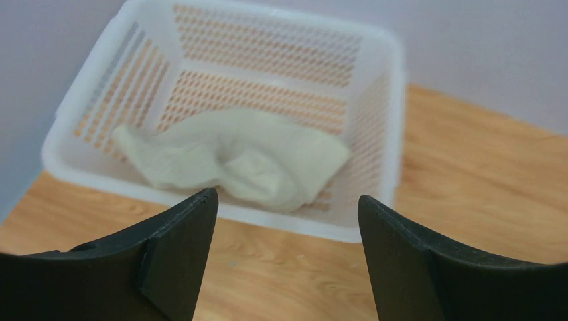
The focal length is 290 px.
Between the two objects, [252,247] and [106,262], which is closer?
[106,262]

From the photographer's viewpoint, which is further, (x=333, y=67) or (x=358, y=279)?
(x=333, y=67)

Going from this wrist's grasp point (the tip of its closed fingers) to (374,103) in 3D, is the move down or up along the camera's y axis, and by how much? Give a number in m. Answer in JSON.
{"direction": "up", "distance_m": 0.091}

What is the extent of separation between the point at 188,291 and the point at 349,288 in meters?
0.277

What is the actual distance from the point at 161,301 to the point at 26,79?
42.0 centimetres

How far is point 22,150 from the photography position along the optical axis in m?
0.370

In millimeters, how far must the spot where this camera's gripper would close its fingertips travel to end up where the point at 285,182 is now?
150

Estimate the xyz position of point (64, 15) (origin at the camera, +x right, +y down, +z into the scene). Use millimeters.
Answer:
(-292, -193, 372)

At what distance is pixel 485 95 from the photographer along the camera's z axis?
1.371 ft

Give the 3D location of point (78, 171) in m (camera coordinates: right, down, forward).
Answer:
(-0.206, 0.008, 0.279)

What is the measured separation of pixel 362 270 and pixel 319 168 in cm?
13.6

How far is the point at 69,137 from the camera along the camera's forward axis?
0.298 m

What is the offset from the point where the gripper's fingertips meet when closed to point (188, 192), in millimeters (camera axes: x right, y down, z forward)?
(-96, 10, 129)

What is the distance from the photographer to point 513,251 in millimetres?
364

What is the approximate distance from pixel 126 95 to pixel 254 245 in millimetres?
250

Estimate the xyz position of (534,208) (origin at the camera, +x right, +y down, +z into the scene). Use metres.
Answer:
(0.331, 0.062, 0.385)

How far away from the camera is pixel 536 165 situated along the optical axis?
16.07 inches

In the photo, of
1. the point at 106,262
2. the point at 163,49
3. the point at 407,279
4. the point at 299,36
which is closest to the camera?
the point at 106,262

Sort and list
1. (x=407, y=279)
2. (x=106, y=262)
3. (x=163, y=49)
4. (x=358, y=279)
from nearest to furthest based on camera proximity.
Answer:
(x=106, y=262) < (x=407, y=279) < (x=358, y=279) < (x=163, y=49)

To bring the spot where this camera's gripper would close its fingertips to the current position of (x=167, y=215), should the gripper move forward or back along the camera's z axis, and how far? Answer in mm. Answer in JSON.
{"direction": "back", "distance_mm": 44}

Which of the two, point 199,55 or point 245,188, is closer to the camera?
point 245,188

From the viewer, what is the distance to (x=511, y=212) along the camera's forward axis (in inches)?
15.03

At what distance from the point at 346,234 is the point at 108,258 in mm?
227

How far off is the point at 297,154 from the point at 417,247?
0.308m

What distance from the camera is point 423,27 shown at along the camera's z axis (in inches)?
14.24

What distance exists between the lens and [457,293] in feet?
0.202

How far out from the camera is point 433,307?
0.071 metres
